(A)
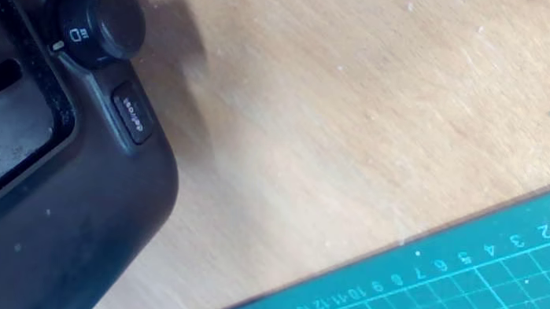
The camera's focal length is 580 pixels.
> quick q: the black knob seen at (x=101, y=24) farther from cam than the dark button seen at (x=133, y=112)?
no
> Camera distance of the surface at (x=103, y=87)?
0.272 m from the camera.
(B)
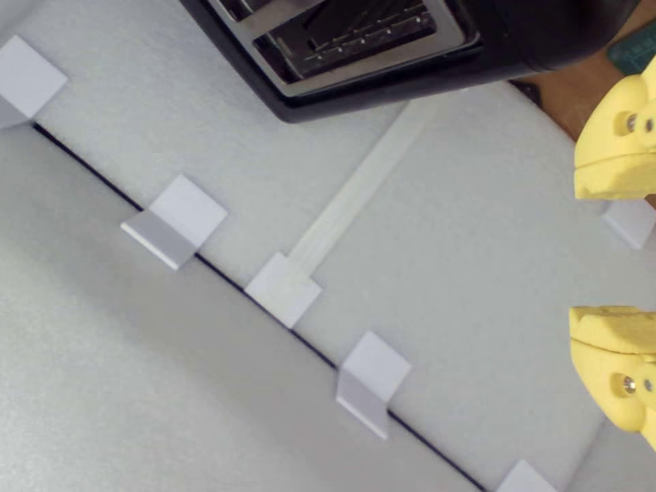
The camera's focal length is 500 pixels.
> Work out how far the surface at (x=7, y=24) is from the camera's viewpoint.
About 0.545 m.
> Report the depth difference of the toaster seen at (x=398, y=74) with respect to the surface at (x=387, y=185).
I'd say -0.235 m.
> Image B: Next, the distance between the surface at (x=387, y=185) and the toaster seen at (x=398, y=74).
The distance is about 0.244 m.
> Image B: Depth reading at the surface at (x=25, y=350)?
Close to 0.384 m.
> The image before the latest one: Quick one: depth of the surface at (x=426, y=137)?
The depth is 0.292 m.
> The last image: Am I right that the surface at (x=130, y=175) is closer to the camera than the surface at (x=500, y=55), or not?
no
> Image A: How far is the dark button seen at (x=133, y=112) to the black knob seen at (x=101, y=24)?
0.053 m or so.
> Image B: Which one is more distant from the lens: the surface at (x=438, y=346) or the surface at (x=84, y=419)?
That would be the surface at (x=438, y=346).
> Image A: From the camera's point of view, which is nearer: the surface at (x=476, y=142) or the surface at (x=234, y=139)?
The surface at (x=476, y=142) is nearer.
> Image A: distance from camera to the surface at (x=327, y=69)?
It's about 0.293 m away.
